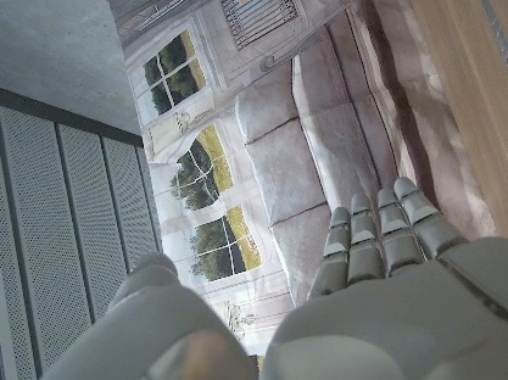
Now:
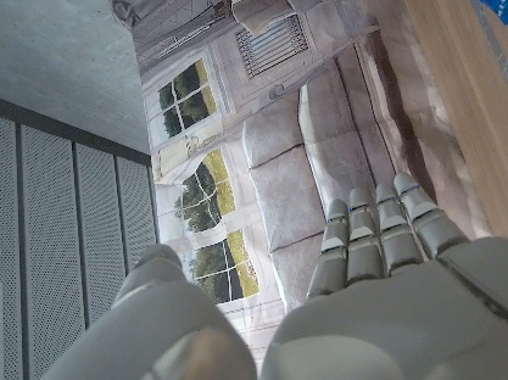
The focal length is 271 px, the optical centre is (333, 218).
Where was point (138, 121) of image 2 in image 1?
[122, 98]
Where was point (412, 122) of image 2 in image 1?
[406, 91]
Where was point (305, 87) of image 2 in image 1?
[297, 57]
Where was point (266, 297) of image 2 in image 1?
[268, 269]
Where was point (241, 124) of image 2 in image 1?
[234, 99]
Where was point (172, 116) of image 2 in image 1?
[160, 92]
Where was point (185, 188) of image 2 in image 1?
[180, 166]
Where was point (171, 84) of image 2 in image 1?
[156, 58]
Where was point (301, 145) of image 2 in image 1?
[296, 118]
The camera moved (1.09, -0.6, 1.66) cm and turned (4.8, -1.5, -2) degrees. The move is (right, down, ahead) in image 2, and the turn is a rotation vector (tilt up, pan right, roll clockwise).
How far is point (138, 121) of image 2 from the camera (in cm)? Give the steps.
In image 1: (122, 98)
Lens distortion: small, but non-square pixels can throw off triangulation
Estimated depth ≈ 141.5 cm
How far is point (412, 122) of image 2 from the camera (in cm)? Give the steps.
In image 1: (406, 91)
Lens distortion: small, but non-square pixels can throw off triangulation
Estimated depth ≈ 58.6 cm
